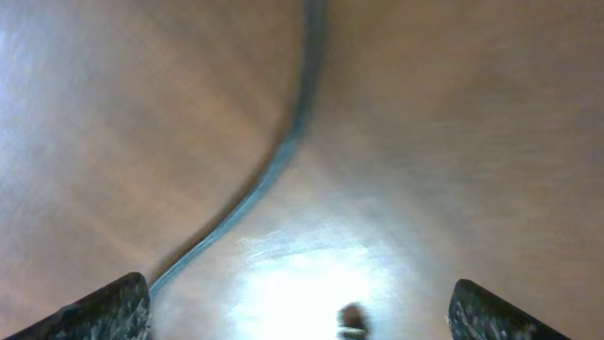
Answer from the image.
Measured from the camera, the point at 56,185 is 6.3 inches away.
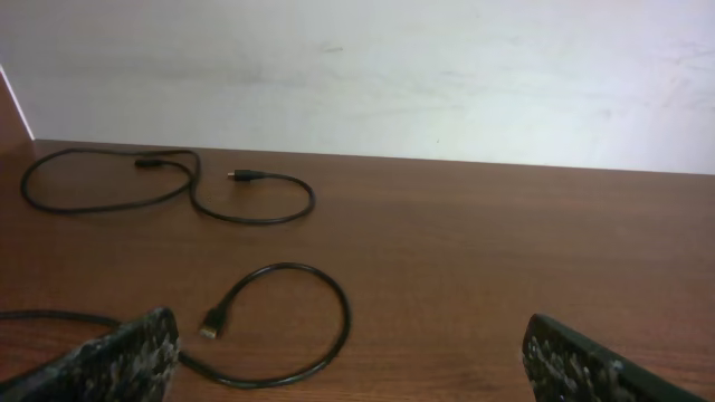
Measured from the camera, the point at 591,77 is 21.9 inches away.
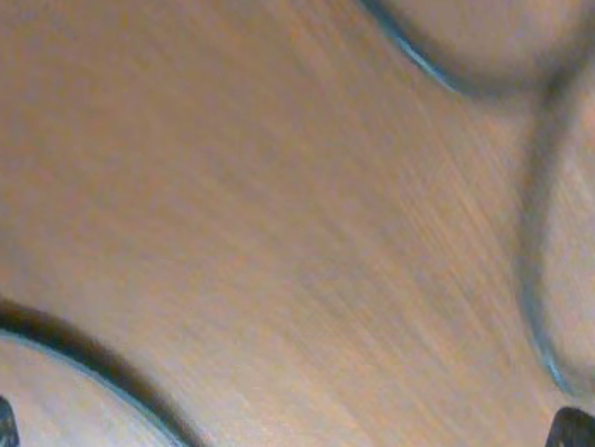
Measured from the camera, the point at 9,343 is 6.9 inches away.
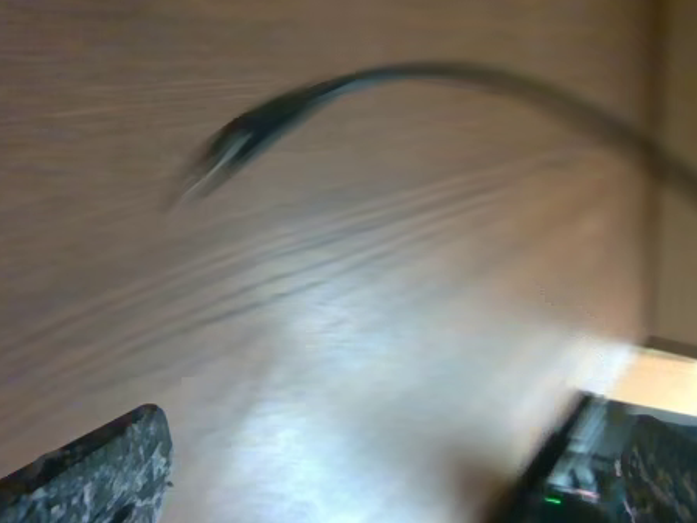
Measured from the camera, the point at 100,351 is 8.3 inches away.
